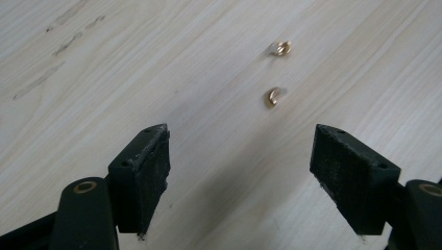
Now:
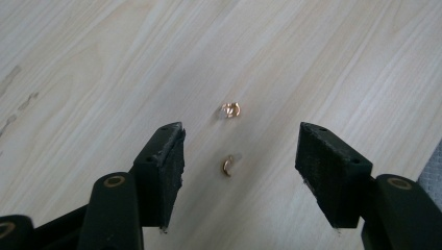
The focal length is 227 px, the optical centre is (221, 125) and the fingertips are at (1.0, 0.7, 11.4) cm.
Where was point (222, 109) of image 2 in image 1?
[273, 47]
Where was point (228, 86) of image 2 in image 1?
[280, 30]
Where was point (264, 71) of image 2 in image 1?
[317, 19]
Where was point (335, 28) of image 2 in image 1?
out of view
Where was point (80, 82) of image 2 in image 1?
[143, 11]
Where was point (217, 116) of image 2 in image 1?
[267, 53]
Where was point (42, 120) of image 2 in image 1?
[104, 39]
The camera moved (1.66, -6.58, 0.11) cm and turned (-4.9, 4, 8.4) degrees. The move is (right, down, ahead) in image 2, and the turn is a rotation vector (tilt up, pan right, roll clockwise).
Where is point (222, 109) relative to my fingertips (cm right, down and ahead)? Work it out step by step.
Match in image 1: (273, 47)
Lens distortion: small
With the camera's turn undone = (273, 47) rotated by (4.9, -4, -8.4) degrees = (245, 20)
Parallax in y = 20 - 109 = -89 px
Pixels from centre = 20 - 125 = -105 px
Depth = (focal length · move down - pixels from centre · move ahead) / parallax = (227 · (-6.58) - (-105) · 0.11) / (-89) = (-1493.66 - (-11.55)) / (-89) = -1482.11 / (-89) = 16.7 cm
Right of the camera = (x - centre x) · depth / focal length = (222 - 221) · 16.7 / 227 = 0.1 cm
Down from the camera = (y - centre y) · depth / focal length = (109 - 125) · 16.7 / 227 = -1.2 cm
Offset = (right, down, depth) - fingertips = (0.1, -1.2, 16.7) - (1.0, 0.7, 11.4) = (-0.9, -1.9, 5.3) cm
Is that point where the fingertips would close? no
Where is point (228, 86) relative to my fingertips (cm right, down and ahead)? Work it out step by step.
Match in image 1: (280, 30)
Lens distortion: small
With the camera's turn undone = (280, 30) rotated by (4.9, -4, -8.4) degrees = (249, 1)
Parallax in y = 1 - 86 = -85 px
Pixels from centre = 1 - 125 = -124 px
Depth = (focal length · move down - pixels from centre · move ahead) / parallax = (227 · (-6.58) - (-124) · 0.11) / (-85) = (-1493.66 - (-13.64)) / (-85) = -1480.02 / (-85) = 17.4 cm
Right of the camera = (x - centre x) · depth / focal length = (228 - 221) · 17.4 / 227 = 0.5 cm
Down from the camera = (y - centre y) · depth / focal length = (86 - 125) · 17.4 / 227 = -3.0 cm
Offset = (right, down, depth) - fingertips = (0.5, -3.0, 17.4) - (1.0, 0.7, 11.4) = (-0.5, -3.7, 6.0) cm
Is that point where the fingertips would close? no
